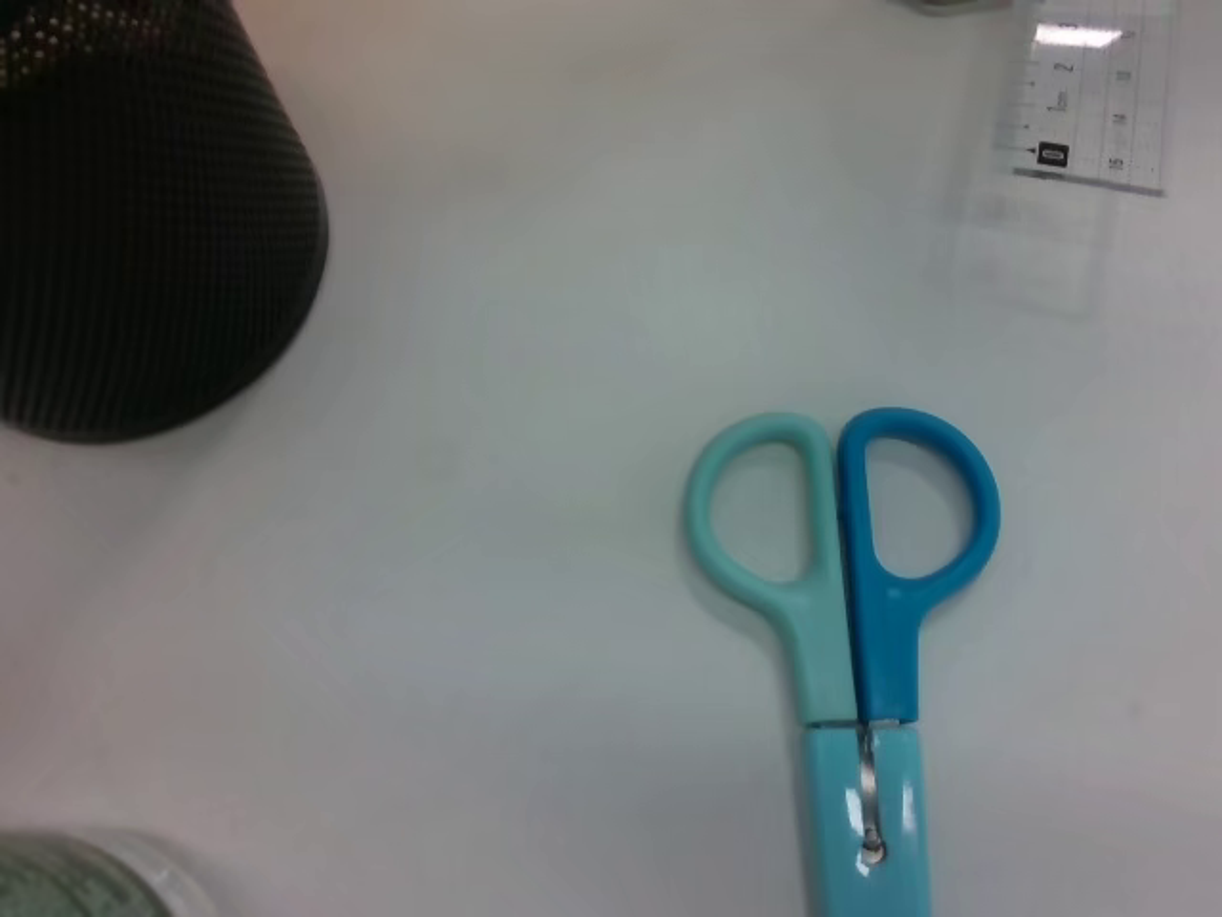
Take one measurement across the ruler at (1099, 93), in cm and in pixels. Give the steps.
Physical span ≈ 2.8 cm
Edge pixels: (1012, 88), (1168, 98)
Span in the image = √((1168 − 1012)² + (98 − 88)²) = 156 px
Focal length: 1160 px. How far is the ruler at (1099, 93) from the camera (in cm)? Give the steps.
Distance from the camera = focal length × physical span / span in the image = 1160 × 2.8 / 156 = 20.8 cm
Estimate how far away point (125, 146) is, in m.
0.155
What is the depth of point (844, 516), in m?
0.204
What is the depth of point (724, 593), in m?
0.202
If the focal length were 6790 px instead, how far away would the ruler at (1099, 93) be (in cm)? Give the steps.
Distance from the camera = focal length × physical span / span in the image = 6790 × 2.8 / 156 = 121.9 cm
